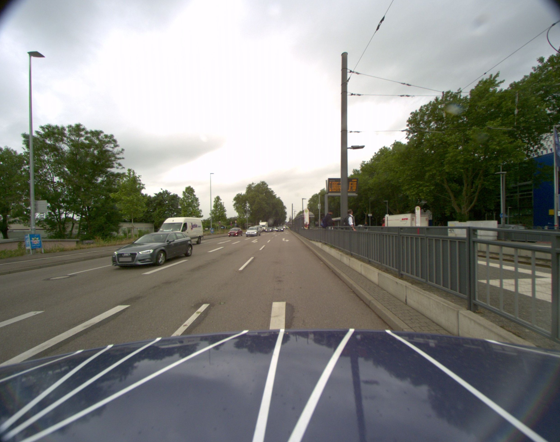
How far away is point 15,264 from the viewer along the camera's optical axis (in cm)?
1019

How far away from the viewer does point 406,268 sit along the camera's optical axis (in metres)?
3.50

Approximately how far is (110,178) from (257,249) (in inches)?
1261

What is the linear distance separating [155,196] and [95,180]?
147 feet

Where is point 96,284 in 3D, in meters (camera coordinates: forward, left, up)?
(6.44, 5.73, -1.99)

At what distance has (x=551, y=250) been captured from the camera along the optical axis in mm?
9062

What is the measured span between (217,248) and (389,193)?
4795cm

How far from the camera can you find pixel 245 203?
76.0 meters

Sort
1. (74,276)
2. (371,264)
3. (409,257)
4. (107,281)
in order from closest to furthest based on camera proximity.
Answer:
1. (409,257)
2. (371,264)
3. (107,281)
4. (74,276)

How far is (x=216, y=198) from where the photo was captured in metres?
46.9

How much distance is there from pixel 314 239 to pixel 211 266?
8.08 metres

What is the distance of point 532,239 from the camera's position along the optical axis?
1208cm

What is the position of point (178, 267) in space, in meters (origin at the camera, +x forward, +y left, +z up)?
(8.85, 4.37, -2.02)

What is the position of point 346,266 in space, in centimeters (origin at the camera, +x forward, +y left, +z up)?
(649, -212, -147)

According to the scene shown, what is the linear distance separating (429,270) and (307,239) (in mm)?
16001

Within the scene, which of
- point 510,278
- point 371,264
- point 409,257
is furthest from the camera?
point 371,264

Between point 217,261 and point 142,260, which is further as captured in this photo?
point 217,261

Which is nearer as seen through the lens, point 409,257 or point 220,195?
point 409,257

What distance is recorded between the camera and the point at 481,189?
1136 inches

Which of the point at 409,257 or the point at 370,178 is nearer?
the point at 409,257

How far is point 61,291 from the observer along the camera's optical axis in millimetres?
5808

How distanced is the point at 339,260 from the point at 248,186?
70.8 metres

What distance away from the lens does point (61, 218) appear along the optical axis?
2901 centimetres
